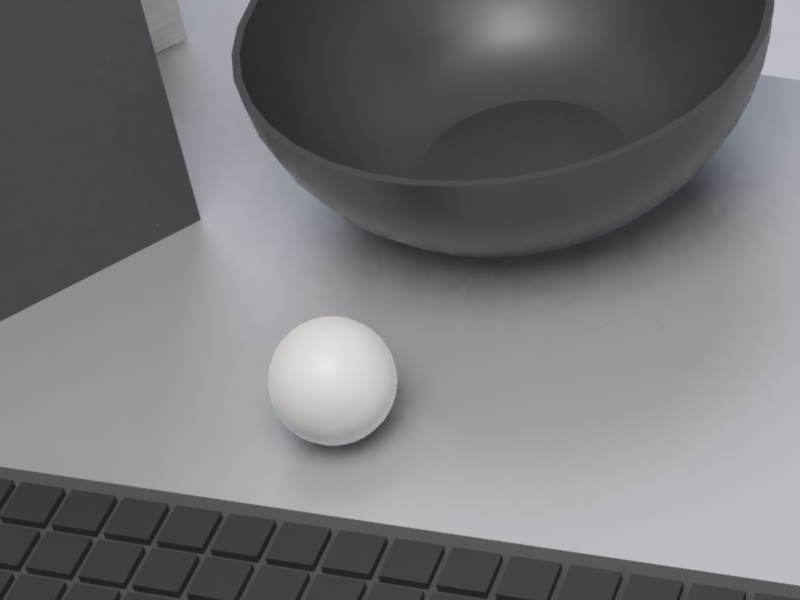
1. Say how far the point at (175, 213) is from the bowl seen at (496, 109). Reply in plain English.
Measured in 3D, the distance from the point at (175, 213) to the bowl seen at (496, 109) is 13.0 cm.
2. Need the closer of the ball seen at (332, 380) and the bowl seen at (496, 109) to the camera. Reply in plain English.
The nearer to the camera, of the ball seen at (332, 380) and the bowl seen at (496, 109), is the ball.
3. What's the as-the-crow-flies distance from the point at (730, 465) to the ball seen at (332, 380)? Reply in plain English.
The distance of the point at (730, 465) from the ball seen at (332, 380) is about 13.1 cm.
